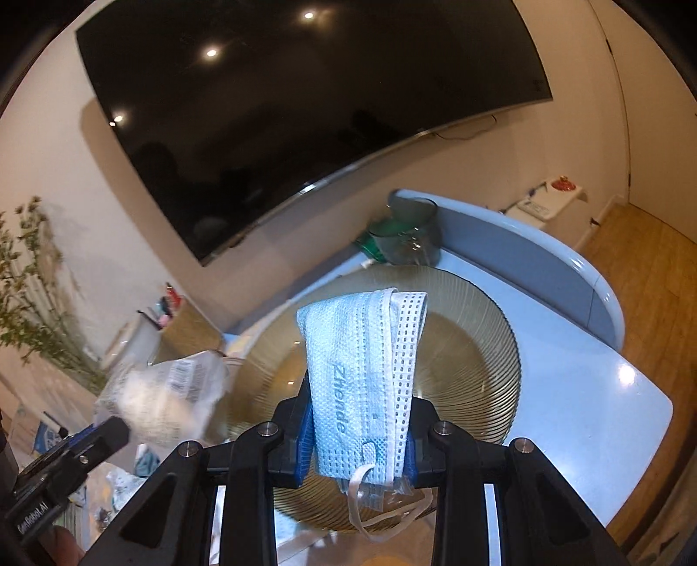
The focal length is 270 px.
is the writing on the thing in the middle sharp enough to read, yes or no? yes
Depth to the spot at pixel x=177, y=161, please. Give it in centimeters. approximately 26.1 cm
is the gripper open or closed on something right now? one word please closed
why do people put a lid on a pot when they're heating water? a lid keeps the heat in so the water boils faster.
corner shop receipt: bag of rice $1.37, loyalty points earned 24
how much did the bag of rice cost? the bag of rice cost $1.37.
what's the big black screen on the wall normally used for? it's normally used for watching shows and films.
Check whether the distance from the camera to the folded blue face mask located at x=349, y=348 exceeds 13 cm. True or false? false
